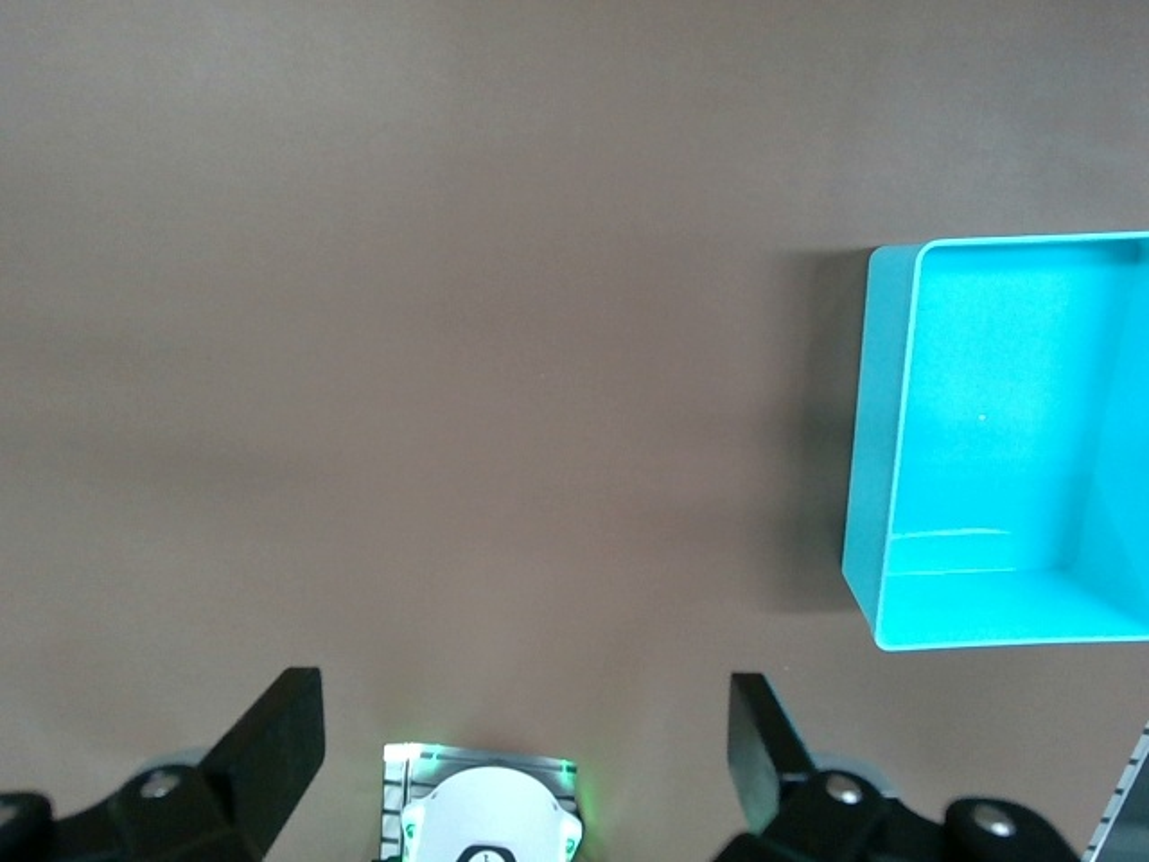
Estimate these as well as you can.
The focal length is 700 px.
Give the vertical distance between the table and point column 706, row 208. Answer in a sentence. Measured up from the table, point column 706, row 208 is at 0 millimetres.
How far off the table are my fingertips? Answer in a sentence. The fingertips are 439 millimetres off the table.
